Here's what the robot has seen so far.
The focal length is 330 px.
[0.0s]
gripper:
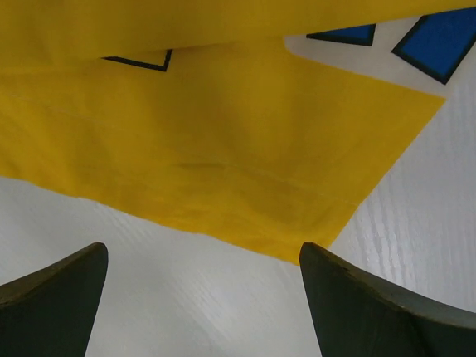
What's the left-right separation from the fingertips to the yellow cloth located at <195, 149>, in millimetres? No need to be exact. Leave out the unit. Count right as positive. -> -3
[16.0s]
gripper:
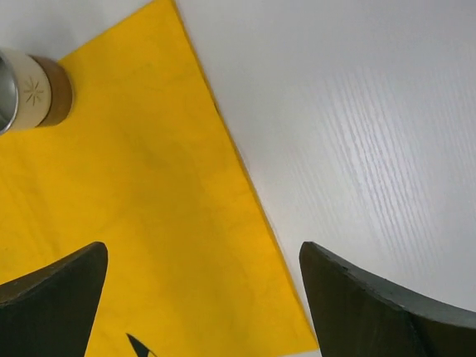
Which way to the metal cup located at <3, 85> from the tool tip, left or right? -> left
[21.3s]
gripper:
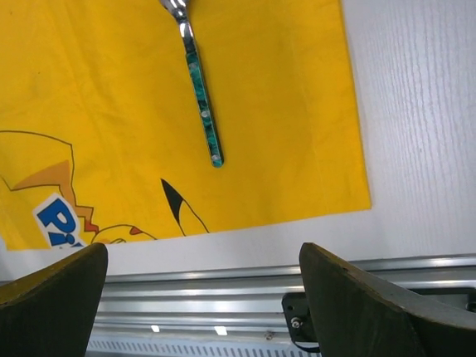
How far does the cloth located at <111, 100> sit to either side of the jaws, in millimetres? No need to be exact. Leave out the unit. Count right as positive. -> -106
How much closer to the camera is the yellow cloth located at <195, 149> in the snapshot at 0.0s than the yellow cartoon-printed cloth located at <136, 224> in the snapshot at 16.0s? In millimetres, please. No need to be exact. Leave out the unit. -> 209
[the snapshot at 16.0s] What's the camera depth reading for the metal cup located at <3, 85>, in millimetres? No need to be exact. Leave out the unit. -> 310
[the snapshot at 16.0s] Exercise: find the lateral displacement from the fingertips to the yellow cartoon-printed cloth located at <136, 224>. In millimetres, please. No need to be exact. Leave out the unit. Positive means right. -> -77
